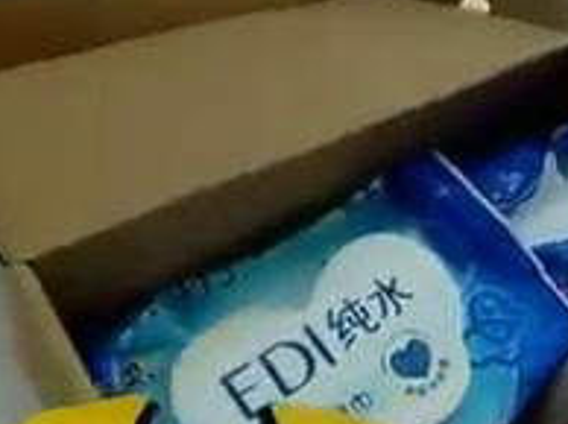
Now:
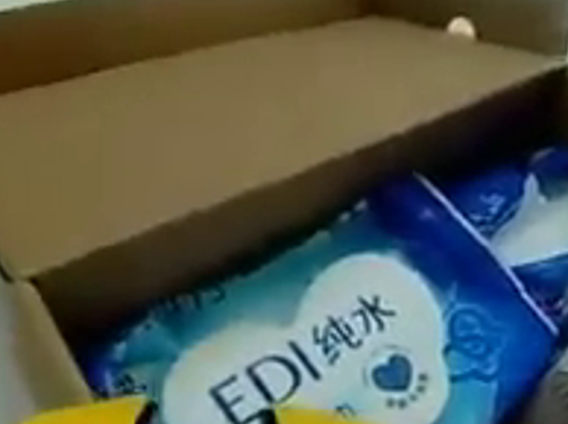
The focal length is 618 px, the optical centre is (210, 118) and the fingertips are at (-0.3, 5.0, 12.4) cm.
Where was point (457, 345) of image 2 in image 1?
[477, 328]
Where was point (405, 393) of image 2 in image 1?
[424, 380]
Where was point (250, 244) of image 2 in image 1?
[264, 222]
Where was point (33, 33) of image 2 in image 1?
[31, 8]
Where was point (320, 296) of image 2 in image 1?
[335, 278]
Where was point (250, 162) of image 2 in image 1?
[258, 139]
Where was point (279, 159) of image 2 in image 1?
[288, 136]
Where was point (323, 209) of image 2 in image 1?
[338, 186]
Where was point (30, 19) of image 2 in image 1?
out of view
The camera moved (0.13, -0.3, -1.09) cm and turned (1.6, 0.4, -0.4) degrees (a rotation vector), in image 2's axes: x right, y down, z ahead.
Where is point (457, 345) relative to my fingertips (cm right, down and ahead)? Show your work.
Same point in image 1: (477, 328)
Lens distortion: too large to triangulate
Depth by eye ≈ 20.9 cm
Right of the camera ≈ 9.3 cm
Down from the camera ≈ 8.6 cm
Offset = (right, down, depth) - fingertips = (9.3, 8.6, 20.9) - (-0.3, 5.0, 12.4) = (9.6, 3.6, 8.5) cm
Is that point where the fingertips would close? no
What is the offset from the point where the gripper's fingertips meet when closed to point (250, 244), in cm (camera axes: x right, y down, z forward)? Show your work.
Same point in image 1: (264, 222)
Lens distortion: small
Corrected for the turn = (264, 222) rotated by (-1.6, -0.4, 0.4) degrees = (259, 240)
Shift in x = 259 - 250 = 9 px, too small to triangulate
Depth by eye ≈ 21.0 cm
Right of the camera = (x - centre x) × depth / focal length = (250 - 210) × 21.0 / 618 = 1.4 cm
Down from the camera = (y - centre y) × depth / focal length = (244 - 118) × 21.0 / 618 = 4.3 cm
Offset = (right, down, depth) - fingertips = (1.4, 4.3, 21.0) - (-0.3, 5.0, 12.4) = (1.7, -0.7, 8.6) cm
Is that point where the fingertips would close? no
